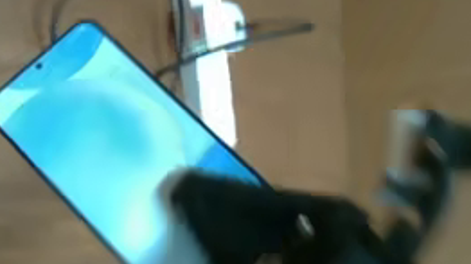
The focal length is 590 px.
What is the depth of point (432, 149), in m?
0.259
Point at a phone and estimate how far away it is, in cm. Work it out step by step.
Position in the image: (106, 158)
Opposite edges: (85, 219), (196, 116)
Apparent size = √((196 − 85)² + (219 − 116)²) = 151 px
Actual size ≈ 7.3 cm
Depth = focal length × actual size / apparent size = 590 × 7.3 / 151 = 28.5 cm
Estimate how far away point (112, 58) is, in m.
0.298
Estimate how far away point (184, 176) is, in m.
0.278
